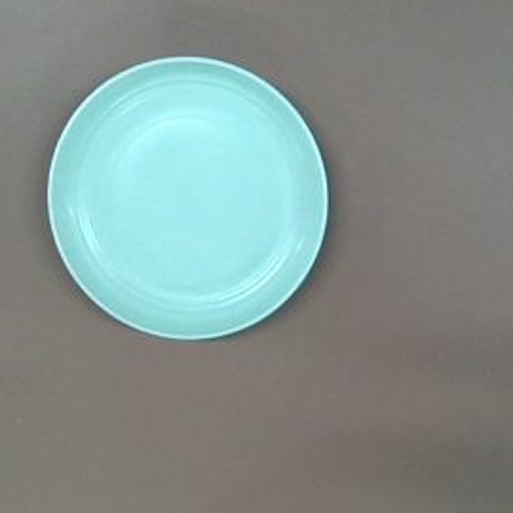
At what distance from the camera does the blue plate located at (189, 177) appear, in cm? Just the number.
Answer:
54
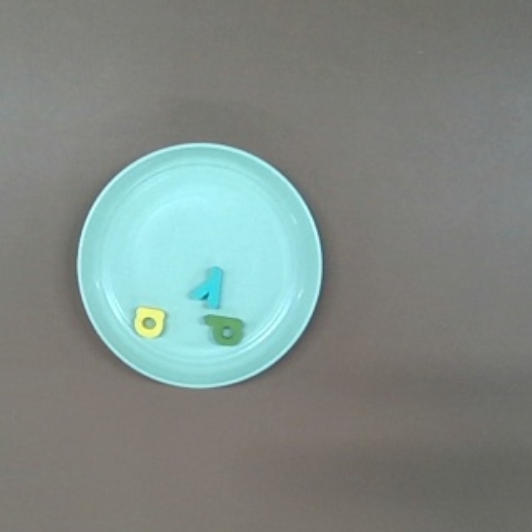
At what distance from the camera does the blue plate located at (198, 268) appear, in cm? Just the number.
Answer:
54
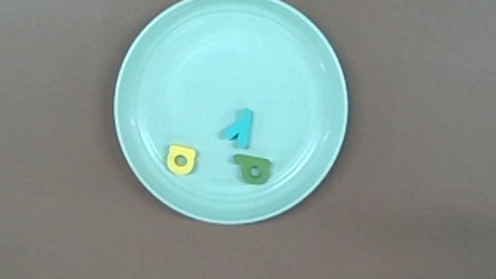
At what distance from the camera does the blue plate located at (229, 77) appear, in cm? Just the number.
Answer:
54
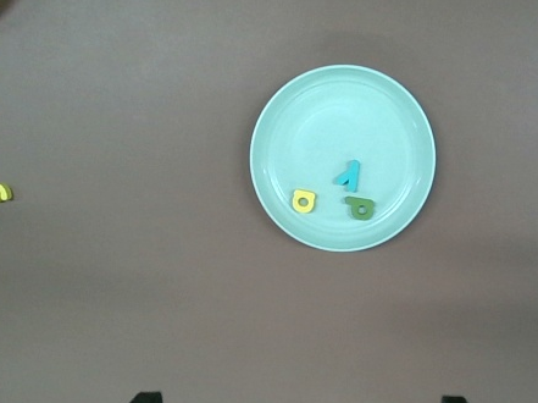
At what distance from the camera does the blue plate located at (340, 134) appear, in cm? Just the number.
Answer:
52
